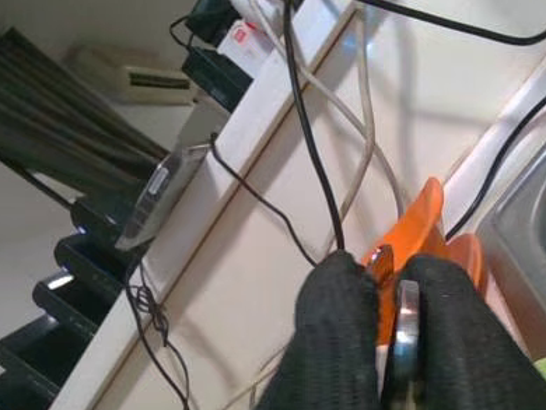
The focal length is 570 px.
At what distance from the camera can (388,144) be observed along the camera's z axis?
0.537 meters

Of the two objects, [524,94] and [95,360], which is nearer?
[524,94]

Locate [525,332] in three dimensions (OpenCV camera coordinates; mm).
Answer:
(123, 62, 255)

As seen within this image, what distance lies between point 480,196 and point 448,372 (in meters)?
0.462

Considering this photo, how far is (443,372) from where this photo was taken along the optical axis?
2.64 inches

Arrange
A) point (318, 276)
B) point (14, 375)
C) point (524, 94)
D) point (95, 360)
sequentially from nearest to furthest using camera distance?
point (318, 276) < point (524, 94) < point (95, 360) < point (14, 375)

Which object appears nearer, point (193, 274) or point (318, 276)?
point (318, 276)

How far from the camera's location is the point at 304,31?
0.507 m

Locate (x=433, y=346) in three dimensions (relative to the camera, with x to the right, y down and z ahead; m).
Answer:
(0.022, 0.019, 0.073)

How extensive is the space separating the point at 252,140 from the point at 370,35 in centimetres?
14.6

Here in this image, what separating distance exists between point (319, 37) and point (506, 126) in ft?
0.612

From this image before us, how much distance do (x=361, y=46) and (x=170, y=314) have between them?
355mm

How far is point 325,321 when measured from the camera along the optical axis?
77mm

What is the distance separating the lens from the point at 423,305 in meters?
0.084

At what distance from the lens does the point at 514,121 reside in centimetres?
49.2

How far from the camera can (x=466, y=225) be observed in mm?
499

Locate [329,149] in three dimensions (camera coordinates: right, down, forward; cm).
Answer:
(5.6, -5.3, 54.7)

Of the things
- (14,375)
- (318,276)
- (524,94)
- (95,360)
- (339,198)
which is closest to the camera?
(318,276)

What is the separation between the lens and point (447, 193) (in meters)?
0.523

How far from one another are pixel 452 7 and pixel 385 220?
0.671 ft

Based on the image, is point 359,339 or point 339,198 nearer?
point 359,339

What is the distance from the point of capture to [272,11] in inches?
20.59

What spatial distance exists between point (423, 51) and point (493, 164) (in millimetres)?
123
